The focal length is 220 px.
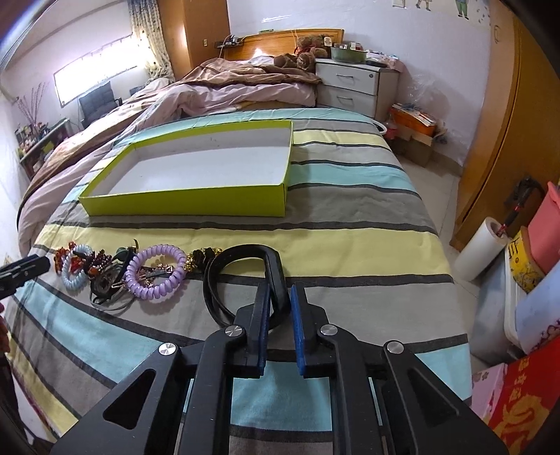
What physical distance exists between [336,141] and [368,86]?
96.7cm

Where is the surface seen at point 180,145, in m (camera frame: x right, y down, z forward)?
(-0.152, -0.139, 0.290)

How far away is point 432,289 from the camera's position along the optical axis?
128mm

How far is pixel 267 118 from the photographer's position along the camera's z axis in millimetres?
352

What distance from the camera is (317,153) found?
0.832ft

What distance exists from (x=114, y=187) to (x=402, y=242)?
37.0 cm

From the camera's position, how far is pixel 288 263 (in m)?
0.155

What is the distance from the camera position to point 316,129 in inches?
12.07

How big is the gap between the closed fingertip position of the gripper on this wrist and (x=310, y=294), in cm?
2.2

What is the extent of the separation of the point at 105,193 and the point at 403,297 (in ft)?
1.252

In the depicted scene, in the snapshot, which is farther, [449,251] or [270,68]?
[270,68]

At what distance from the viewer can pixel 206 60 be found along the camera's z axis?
1689mm

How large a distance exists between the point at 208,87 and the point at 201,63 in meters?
1.527

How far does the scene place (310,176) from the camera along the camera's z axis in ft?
0.726

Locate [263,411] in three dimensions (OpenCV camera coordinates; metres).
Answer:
(-0.008, 0.097, 0.089)

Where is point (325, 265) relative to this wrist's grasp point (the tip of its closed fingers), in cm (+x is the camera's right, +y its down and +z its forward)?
(3.3, -1.4, 2.2)

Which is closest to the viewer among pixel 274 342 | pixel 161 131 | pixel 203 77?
pixel 274 342

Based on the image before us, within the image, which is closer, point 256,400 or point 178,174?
point 256,400

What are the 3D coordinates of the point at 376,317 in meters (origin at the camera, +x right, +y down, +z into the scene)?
(0.063, 0.053, 0.121)

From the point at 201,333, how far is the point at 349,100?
1.291 metres

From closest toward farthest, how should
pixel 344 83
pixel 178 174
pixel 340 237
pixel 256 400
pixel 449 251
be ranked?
pixel 256 400
pixel 340 237
pixel 178 174
pixel 449 251
pixel 344 83

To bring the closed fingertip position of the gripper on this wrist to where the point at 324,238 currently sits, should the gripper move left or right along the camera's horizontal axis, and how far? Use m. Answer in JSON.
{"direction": "right", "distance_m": 0.035}

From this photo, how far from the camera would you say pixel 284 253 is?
0.530ft

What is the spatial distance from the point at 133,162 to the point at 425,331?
43.9cm

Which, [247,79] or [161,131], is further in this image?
[247,79]

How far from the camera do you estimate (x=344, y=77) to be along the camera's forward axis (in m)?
0.909

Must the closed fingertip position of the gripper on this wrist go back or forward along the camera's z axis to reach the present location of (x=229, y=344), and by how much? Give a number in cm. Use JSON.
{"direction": "back", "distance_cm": 6.1}
